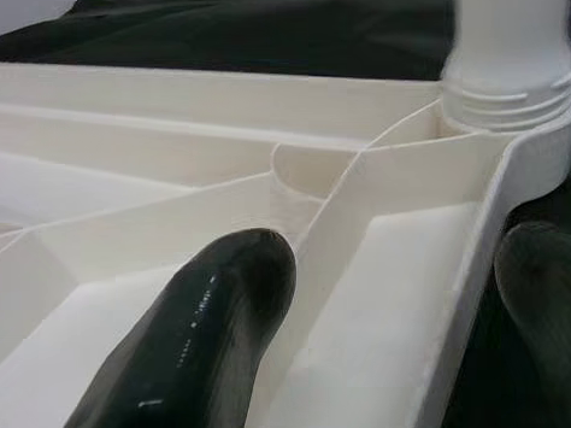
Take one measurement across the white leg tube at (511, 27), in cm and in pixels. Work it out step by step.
True span ≈ 3.6 cm
Edge pixels: (457, 27), (566, 27)
Span in the image = 566 - 457 = 109 px
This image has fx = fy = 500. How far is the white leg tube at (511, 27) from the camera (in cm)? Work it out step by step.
Depth = focal length × true span / span in the image = 500 × 3.6 / 109 = 16.5 cm
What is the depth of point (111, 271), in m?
0.199
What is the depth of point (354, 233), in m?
0.175
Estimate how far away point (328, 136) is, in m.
0.229
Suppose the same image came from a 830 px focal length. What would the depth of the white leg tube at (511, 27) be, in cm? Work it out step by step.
Depth = focal length × true span / span in the image = 830 × 3.6 / 109 = 27.4 cm
